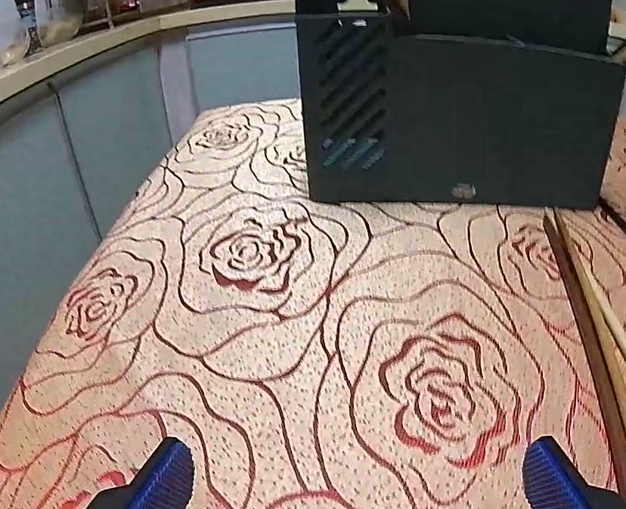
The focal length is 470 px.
What is the direct line distance between the spot at x=288, y=219 and the spot at x=128, y=20, in mm? Reply in plain English.
That's roughly 1268 mm.
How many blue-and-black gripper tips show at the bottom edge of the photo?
There are two gripper tips.
Determine whether the rose-pattern cloth near x=279, y=349 is positioned at a distance of less than 100 mm from the camera.
no
How far is the black utensil holder near x=460, y=113 located from the rose-pattern cloth near x=279, y=349, in mm? Reply in plain English.
About 178 mm apart.
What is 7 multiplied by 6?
Seven multiplied by six is 42.
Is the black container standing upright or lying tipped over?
The black container is standing upright.
Who's farther from the camera here, the spot at x=212, y=467 or the spot at x=571, y=13? Reply in plain English.
The spot at x=571, y=13 is further.
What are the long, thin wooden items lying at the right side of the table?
Thin wooden sticks, like chopsticks
